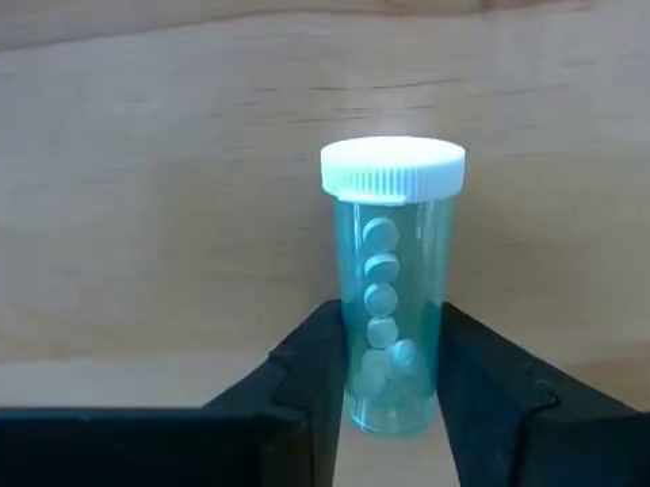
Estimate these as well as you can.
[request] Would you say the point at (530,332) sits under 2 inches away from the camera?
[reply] no
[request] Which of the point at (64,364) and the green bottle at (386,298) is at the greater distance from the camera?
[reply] The point at (64,364) is more distant.
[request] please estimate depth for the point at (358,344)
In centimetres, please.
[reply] Somewhere near 9.2 centimetres.
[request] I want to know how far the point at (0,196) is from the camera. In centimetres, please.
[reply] It's about 11.0 centimetres away.
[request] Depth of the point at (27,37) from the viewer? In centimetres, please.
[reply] It's roughly 9.6 centimetres from the lens.
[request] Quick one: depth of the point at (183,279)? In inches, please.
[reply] Depth: 4.4 inches.
